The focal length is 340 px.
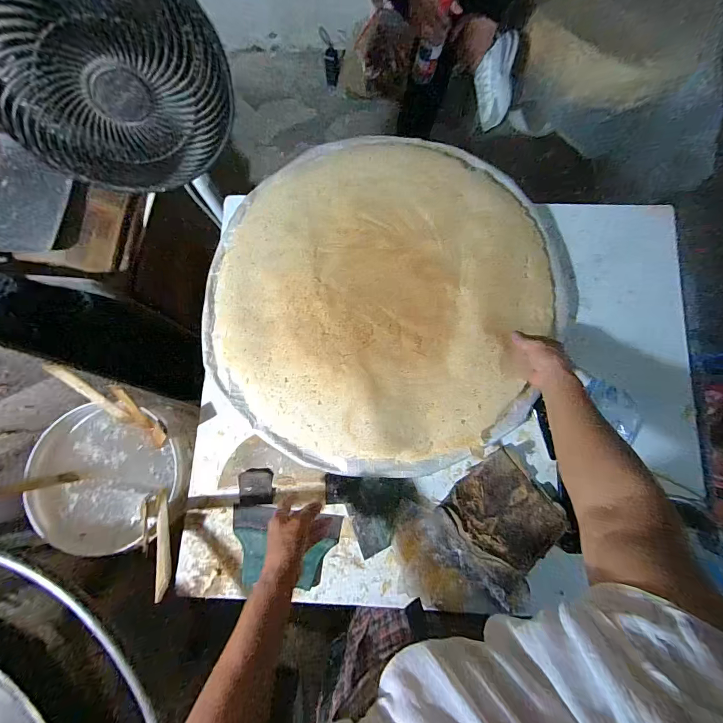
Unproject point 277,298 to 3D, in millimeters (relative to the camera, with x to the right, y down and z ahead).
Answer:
(-158, -120, 651)

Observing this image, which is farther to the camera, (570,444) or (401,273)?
(401,273)

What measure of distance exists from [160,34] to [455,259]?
525 mm

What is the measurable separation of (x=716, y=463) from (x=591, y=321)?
0.664m

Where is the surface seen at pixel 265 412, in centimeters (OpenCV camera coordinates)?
(-17.5, 9.3, 62.9)

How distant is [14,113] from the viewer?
0.404 metres

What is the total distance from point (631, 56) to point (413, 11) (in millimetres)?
1057

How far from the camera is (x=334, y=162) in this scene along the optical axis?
69.8cm

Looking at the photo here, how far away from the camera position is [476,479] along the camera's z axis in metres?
0.633

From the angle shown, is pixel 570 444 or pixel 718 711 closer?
pixel 718 711

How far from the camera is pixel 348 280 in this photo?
0.657 metres

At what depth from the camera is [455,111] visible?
3.737 feet

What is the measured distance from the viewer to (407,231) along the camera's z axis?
67.6 centimetres

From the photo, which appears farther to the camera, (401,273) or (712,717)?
(401,273)

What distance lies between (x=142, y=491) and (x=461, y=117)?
1.388 meters

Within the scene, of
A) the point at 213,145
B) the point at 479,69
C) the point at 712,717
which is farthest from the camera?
the point at 479,69

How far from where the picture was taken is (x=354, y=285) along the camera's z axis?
2.152ft

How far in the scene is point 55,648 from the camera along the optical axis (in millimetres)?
494

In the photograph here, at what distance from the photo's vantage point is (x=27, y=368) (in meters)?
0.682

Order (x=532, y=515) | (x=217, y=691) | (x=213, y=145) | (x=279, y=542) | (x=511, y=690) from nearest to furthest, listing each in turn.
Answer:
1. (x=511, y=690)
2. (x=217, y=691)
3. (x=279, y=542)
4. (x=213, y=145)
5. (x=532, y=515)

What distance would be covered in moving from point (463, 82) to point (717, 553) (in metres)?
1.311

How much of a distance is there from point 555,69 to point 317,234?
1236 millimetres

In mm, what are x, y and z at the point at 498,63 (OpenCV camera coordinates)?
(410, -889, 1030)
